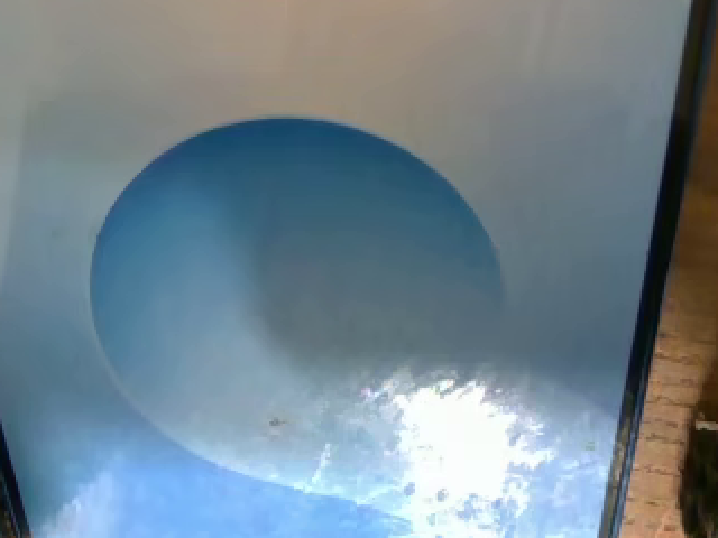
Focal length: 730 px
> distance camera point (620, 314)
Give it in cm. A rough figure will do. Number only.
8
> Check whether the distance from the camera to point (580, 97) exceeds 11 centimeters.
Nope.
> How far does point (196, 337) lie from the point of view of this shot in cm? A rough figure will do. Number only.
8
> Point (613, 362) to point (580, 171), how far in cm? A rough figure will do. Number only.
2
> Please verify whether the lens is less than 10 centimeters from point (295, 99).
Yep.
